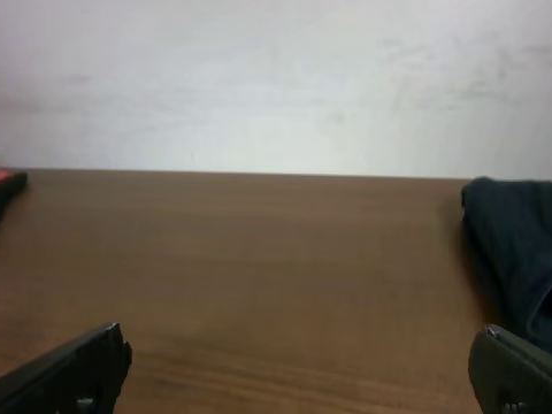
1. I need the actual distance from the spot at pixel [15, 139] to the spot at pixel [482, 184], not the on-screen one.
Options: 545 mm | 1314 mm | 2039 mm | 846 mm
846 mm
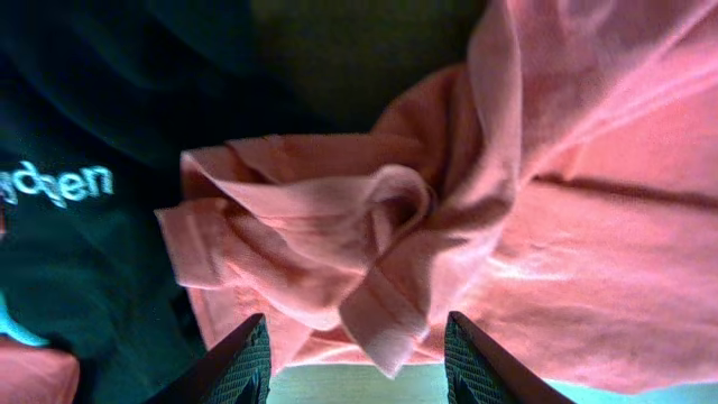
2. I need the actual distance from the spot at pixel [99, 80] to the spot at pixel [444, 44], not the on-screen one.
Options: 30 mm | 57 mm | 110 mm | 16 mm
110 mm
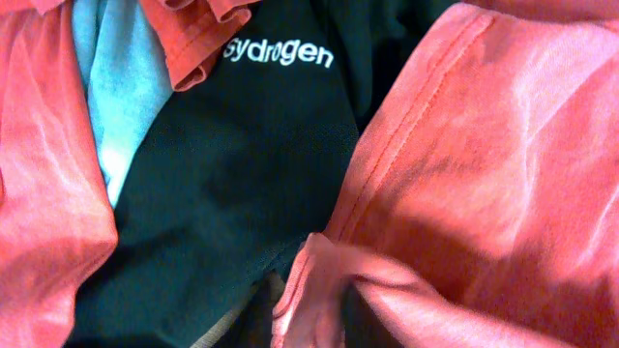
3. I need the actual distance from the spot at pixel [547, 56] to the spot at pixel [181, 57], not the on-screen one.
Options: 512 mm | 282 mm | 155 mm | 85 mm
155 mm
